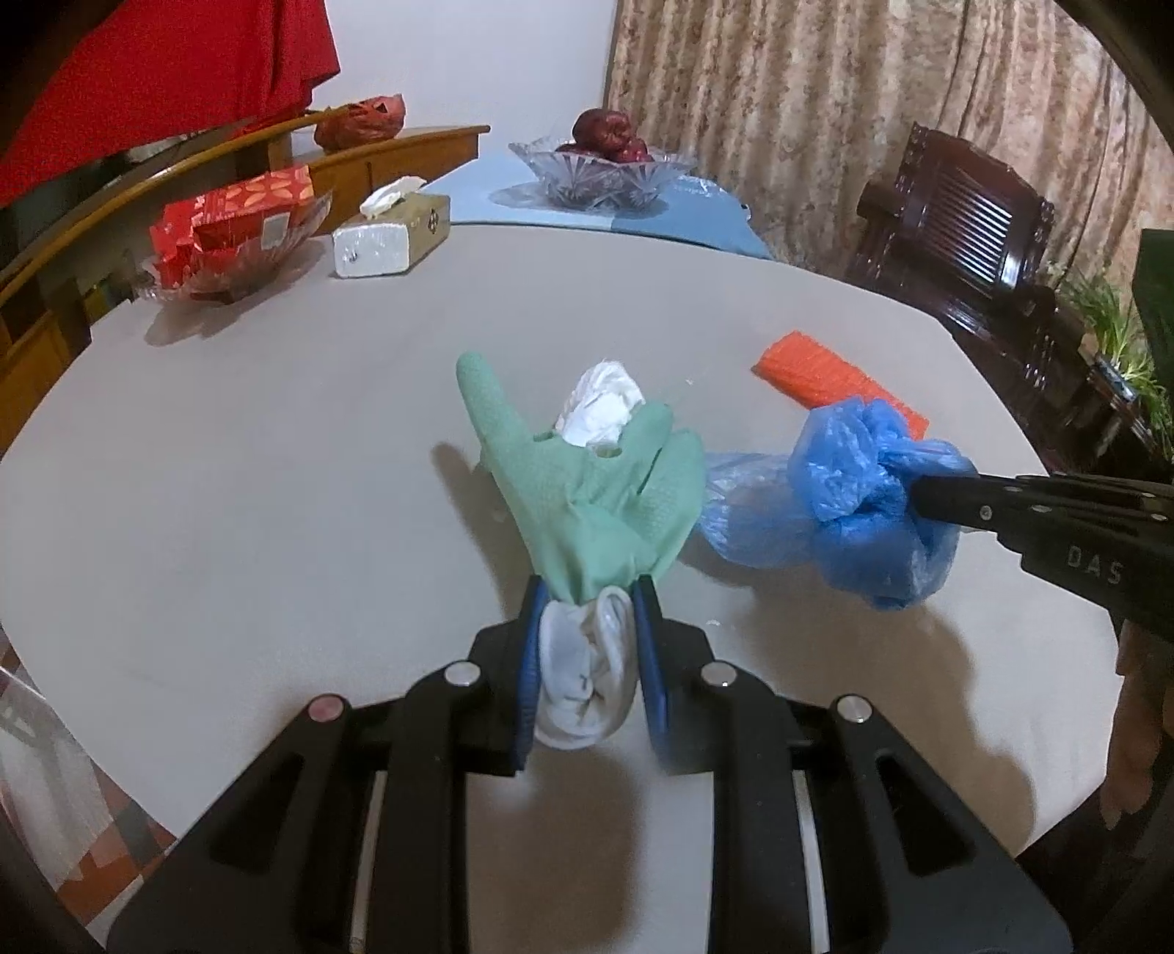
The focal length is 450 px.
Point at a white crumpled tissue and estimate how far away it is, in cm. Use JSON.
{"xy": [602, 403], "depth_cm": 19.5}
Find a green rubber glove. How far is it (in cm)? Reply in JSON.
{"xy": [587, 483], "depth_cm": 15.3}
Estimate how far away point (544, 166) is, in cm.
49.2
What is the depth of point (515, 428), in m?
0.162
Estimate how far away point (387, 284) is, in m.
0.363
